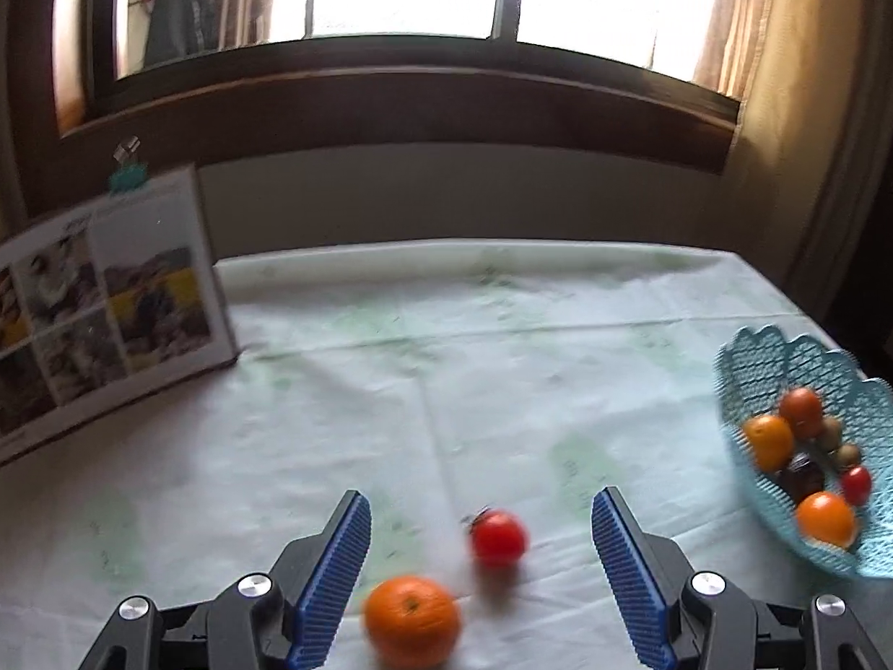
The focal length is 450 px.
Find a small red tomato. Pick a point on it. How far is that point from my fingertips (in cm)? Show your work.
Where the fingertips would meet: at (480, 499), depth ≈ 13.1 cm
Small red tomato: at (499, 538), depth ≈ 19.2 cm
Ahead = object depth - fingertip depth = 19.2 - 13.1 = 6.1 cm
Right of the fingertips ≈ 0.9 cm
Down from the fingertips ≈ 3.5 cm
Distance = √(ahead² + right² + down²) = √(6.1² + 0.9² + 3.5²) = 7.1 cm
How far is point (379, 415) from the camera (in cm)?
26.4
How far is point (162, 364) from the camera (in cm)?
25.0
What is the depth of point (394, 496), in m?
0.225
